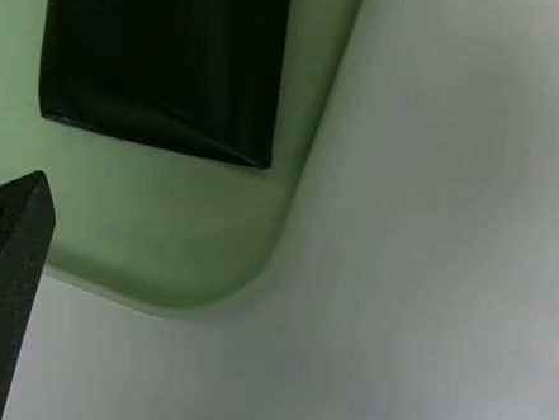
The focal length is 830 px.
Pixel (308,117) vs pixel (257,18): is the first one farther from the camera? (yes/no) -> Yes
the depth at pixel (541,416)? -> 22.7 cm
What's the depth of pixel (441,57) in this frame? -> 23.4 cm
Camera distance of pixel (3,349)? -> 10.0 cm
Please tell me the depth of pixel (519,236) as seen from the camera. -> 22.9 cm
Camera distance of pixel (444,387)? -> 23.2 cm
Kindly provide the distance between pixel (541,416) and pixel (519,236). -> 5.1 cm
